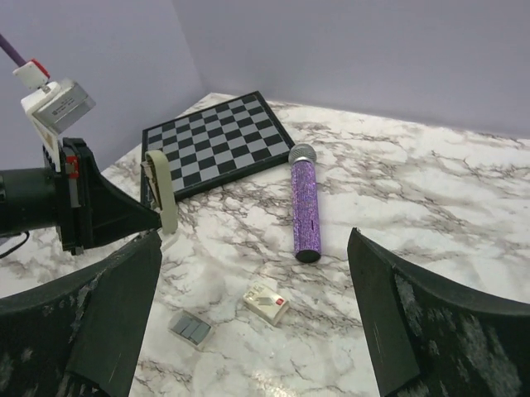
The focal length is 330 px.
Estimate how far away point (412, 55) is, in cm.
57.2
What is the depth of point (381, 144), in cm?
61.5
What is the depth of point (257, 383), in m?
0.36
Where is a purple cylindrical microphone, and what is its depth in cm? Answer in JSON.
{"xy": [302, 156], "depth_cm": 56.7}
